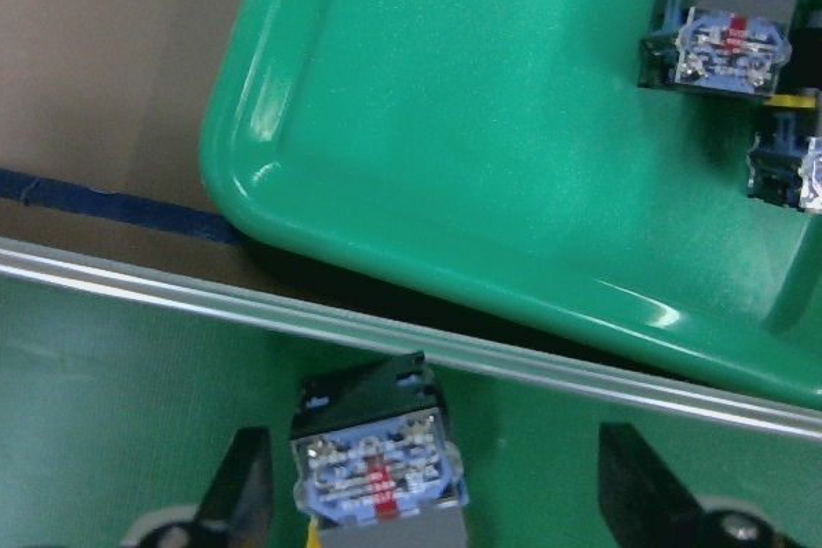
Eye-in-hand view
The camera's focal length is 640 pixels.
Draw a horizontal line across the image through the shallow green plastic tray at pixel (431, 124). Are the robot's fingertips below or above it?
below
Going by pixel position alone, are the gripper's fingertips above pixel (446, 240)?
nope
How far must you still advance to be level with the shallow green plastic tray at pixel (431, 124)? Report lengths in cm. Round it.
7 cm
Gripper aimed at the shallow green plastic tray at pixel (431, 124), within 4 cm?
nope
